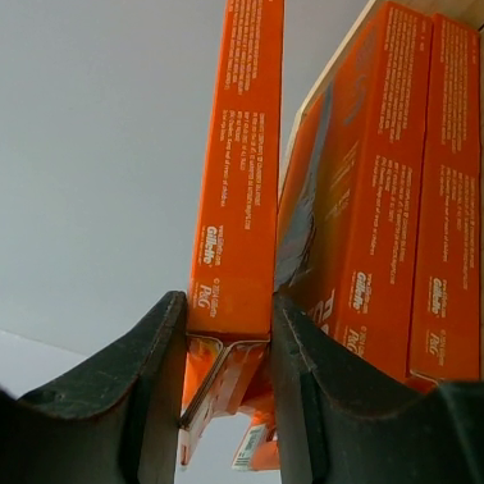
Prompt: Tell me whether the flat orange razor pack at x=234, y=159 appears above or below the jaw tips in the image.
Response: above

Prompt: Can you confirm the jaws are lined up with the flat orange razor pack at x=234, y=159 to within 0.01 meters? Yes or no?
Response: no

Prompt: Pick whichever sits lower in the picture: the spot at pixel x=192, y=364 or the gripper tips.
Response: the spot at pixel x=192, y=364

